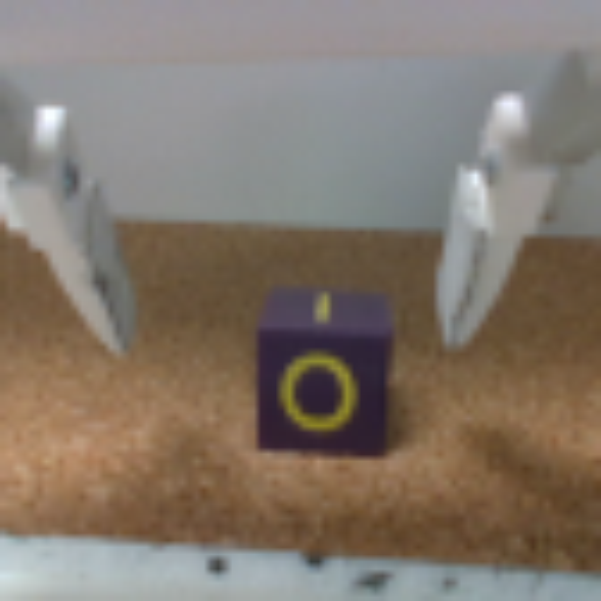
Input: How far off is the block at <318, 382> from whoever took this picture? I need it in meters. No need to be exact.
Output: 0.20
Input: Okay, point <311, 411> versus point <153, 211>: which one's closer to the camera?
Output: point <311, 411>
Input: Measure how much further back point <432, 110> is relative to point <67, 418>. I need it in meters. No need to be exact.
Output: 0.21
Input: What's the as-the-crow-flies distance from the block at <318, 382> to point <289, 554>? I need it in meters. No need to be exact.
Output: 0.04
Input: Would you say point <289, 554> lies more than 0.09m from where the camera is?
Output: Yes.
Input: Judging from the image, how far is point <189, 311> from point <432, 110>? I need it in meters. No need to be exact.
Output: 0.20
